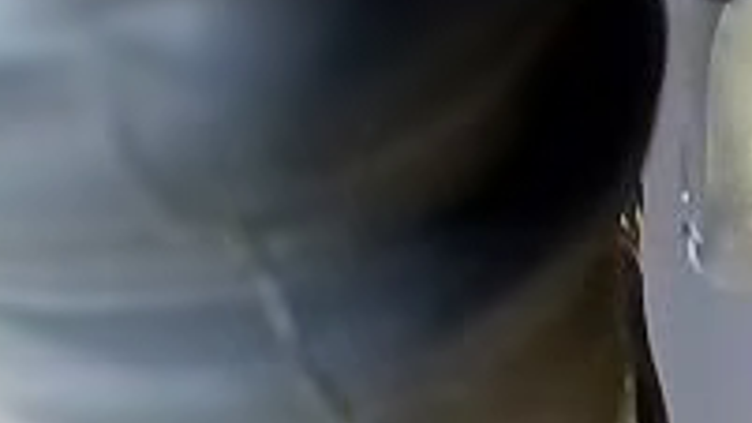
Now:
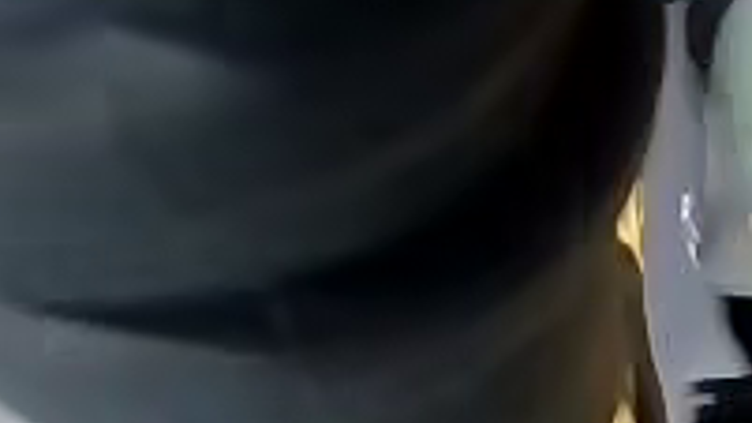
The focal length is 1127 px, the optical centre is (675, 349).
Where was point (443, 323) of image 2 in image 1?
on the gripper
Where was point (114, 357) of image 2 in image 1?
on the gripper
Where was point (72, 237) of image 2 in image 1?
on the gripper
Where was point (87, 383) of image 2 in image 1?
on the gripper
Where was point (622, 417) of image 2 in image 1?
on the gripper
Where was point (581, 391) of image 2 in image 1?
on the gripper
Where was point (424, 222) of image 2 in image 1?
on the gripper
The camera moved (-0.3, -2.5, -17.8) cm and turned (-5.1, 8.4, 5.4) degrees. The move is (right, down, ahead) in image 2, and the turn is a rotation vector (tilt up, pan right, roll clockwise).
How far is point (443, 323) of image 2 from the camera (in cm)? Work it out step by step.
Same point in image 1: it moves with the camera, so can't triangulate
Estimated depth ≈ 7.3 cm
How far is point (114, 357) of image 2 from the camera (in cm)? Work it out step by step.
Same point in image 1: it moves with the camera, so can't triangulate
Estimated depth ≈ 7.0 cm
